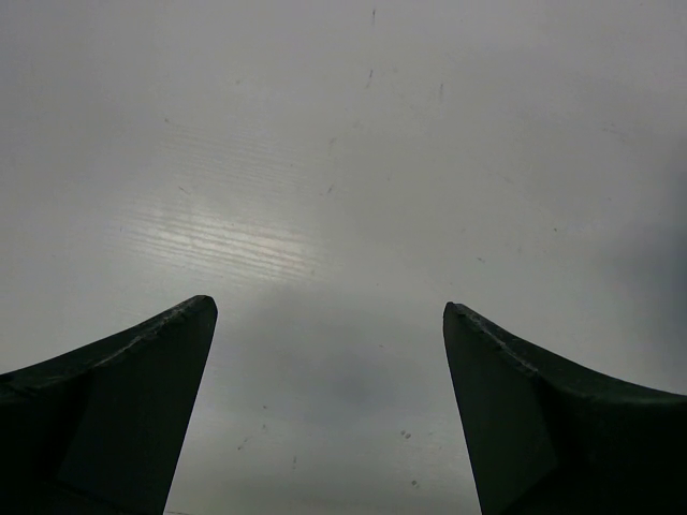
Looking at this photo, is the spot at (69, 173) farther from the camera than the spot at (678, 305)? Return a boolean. false
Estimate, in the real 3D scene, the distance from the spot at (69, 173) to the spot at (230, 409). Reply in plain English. My estimate is 21.9 centimeters.
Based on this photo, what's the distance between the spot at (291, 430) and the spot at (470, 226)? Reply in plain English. That's roughly 22.5 centimeters.
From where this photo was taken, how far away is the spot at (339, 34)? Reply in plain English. 35.7 centimeters, roughly.
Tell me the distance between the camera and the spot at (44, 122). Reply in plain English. 31.8 centimeters.
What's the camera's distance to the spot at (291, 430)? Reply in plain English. The camera is 33.2 centimeters from the spot at (291, 430).
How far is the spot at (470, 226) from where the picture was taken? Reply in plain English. Maybe 36.5 centimeters.
